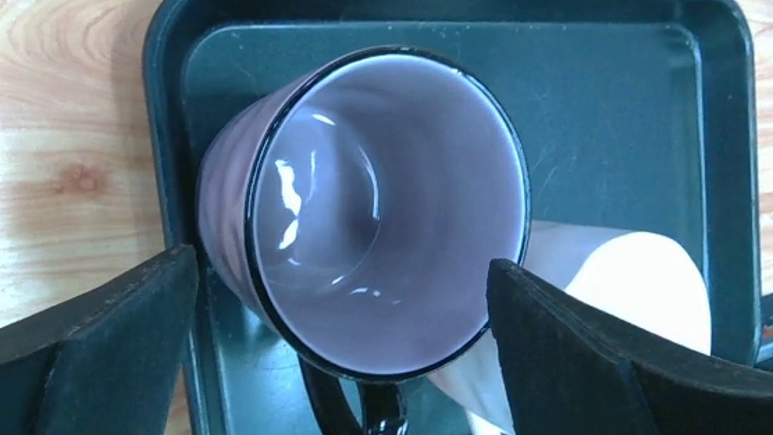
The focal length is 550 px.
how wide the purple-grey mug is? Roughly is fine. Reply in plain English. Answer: About 3 inches, judging by the image.
